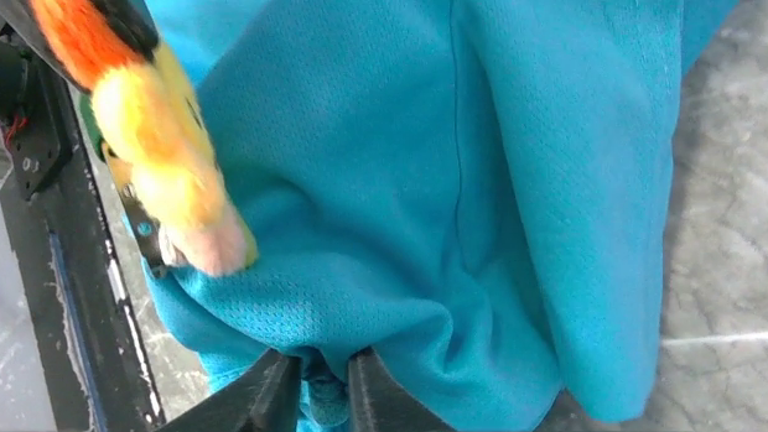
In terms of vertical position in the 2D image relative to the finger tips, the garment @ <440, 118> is further up.
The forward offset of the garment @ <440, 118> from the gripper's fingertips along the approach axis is 5.0 centimeters.
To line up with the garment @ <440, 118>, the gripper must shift right.
